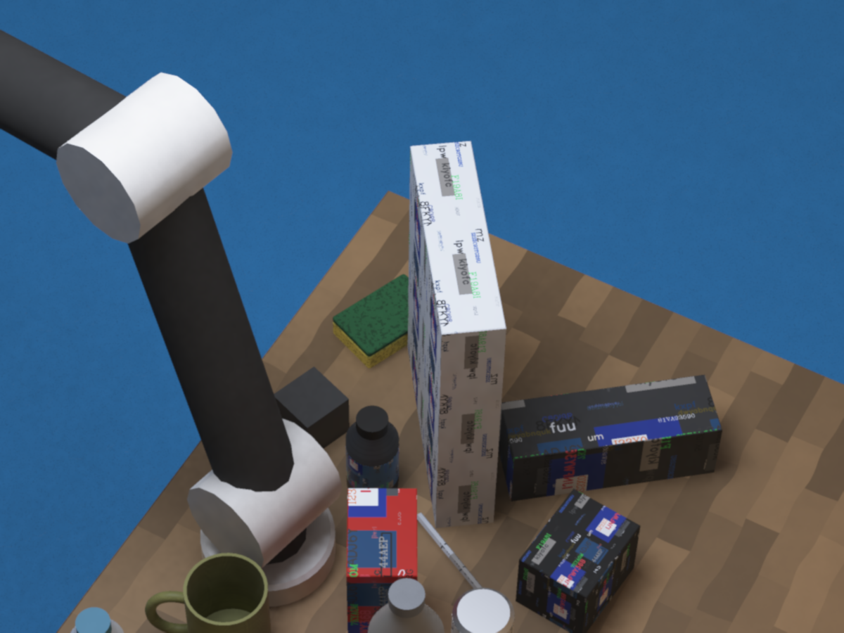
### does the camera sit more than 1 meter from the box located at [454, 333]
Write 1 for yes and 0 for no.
1

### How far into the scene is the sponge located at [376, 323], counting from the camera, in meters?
2.31 meters or so.

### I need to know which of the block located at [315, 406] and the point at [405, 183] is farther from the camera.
The farther one is the point at [405, 183].

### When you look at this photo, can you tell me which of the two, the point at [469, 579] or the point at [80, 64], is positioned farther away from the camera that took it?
It would be the point at [80, 64].

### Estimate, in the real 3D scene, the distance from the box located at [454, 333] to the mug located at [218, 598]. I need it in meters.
Looks like 0.35 meters.

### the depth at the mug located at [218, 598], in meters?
2.11 meters from the camera.

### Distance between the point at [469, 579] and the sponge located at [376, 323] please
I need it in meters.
approx 0.30 meters

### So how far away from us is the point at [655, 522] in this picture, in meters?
2.20 meters from the camera.

